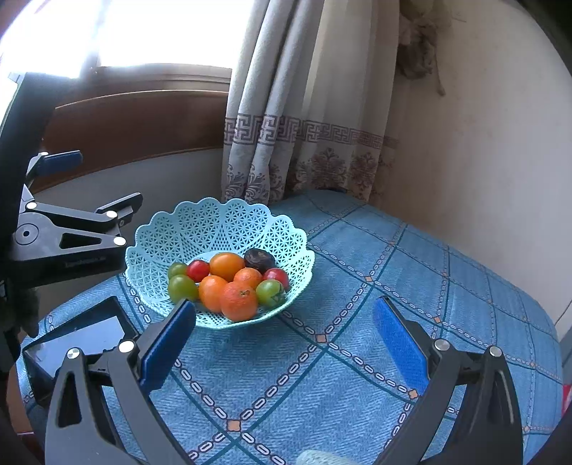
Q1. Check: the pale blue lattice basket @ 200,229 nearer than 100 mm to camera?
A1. no

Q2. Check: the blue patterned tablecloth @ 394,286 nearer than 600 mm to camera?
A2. yes

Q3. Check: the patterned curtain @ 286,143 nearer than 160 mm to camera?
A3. no

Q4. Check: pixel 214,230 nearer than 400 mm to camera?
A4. yes

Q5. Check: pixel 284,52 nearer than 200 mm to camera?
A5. no

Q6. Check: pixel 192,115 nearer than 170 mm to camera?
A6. no

